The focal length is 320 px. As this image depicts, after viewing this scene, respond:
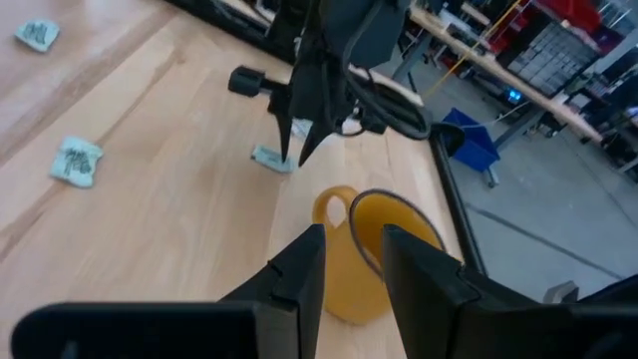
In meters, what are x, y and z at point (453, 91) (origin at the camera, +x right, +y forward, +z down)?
(1.535, 3.725, -1.044)

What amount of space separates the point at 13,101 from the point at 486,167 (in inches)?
119.43

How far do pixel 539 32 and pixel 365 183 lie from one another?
7.705 ft

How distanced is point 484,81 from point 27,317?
5.208 meters

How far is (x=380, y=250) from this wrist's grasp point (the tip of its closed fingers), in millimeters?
268

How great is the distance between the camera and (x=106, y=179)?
293 mm

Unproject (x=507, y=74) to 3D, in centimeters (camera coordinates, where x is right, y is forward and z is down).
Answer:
(131.6, 224.6, -75.2)

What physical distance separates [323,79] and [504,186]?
3.120 meters

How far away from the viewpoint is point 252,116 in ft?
1.490

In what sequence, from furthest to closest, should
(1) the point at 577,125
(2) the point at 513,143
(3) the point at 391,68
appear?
1. (2) the point at 513,143
2. (3) the point at 391,68
3. (1) the point at 577,125

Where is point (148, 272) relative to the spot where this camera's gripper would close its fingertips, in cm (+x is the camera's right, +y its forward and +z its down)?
(-15.1, 15.1, 5.6)

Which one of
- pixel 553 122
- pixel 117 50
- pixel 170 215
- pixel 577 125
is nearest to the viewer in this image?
pixel 170 215

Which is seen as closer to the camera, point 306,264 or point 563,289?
point 306,264

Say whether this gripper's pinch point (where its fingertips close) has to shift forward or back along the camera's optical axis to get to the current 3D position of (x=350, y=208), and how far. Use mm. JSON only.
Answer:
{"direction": "forward", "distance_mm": 177}

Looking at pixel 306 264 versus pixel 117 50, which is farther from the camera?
pixel 117 50

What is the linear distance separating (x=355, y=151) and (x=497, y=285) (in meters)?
0.466

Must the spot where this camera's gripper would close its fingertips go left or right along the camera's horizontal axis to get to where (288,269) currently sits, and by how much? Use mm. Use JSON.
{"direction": "left", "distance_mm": 18}

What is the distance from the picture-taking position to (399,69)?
2.653 metres

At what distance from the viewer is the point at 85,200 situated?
0.891 feet

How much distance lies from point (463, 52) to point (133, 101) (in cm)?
217.2

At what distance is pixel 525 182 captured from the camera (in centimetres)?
325.3

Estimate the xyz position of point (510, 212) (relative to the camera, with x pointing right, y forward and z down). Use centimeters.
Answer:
(157.9, 265.8, 26.4)

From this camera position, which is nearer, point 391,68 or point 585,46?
point 585,46

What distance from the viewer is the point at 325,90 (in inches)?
12.08

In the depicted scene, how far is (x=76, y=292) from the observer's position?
0.229m

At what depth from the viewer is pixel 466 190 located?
252.8cm

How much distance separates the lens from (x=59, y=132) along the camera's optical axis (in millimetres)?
300
